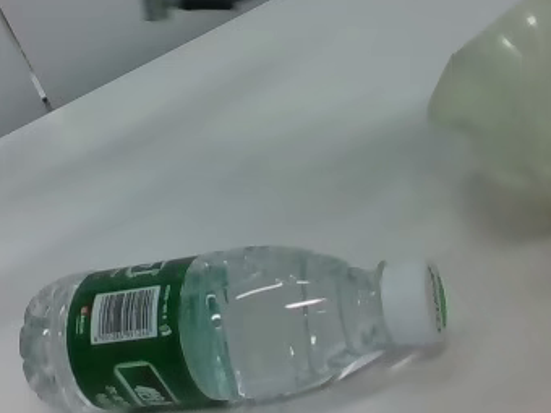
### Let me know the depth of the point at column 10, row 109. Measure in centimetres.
85.7 cm

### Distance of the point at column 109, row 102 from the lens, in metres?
0.789 m

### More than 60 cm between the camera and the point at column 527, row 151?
No

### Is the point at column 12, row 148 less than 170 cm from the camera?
Yes

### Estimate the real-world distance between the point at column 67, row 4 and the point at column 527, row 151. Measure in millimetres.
507 mm

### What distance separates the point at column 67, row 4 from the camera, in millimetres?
844 mm

